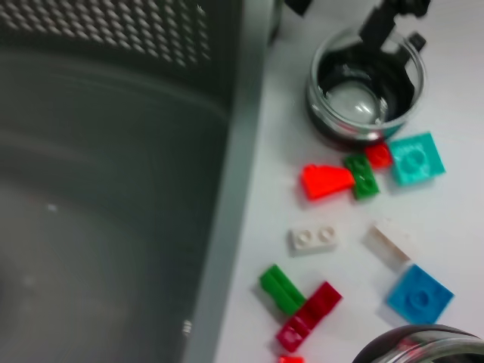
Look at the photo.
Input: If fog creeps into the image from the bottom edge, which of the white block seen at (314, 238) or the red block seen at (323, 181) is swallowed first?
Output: the white block
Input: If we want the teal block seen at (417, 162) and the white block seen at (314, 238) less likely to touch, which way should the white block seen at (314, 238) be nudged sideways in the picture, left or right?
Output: left
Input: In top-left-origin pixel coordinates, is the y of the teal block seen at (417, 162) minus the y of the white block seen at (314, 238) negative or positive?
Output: negative
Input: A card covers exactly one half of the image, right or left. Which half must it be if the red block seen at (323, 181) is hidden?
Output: right
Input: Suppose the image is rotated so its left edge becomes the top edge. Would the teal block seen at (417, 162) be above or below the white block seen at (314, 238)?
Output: below
